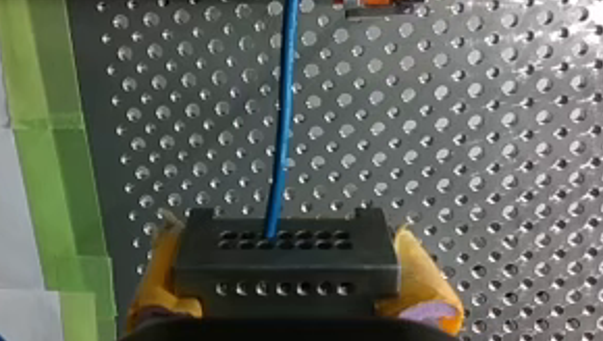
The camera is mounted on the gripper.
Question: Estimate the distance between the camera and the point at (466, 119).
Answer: around 39.7 cm

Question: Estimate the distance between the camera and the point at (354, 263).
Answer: around 11.4 cm

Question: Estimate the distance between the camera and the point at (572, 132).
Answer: around 39.5 cm

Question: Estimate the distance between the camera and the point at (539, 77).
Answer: around 38.8 cm

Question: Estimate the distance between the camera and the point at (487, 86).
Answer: around 39.1 cm

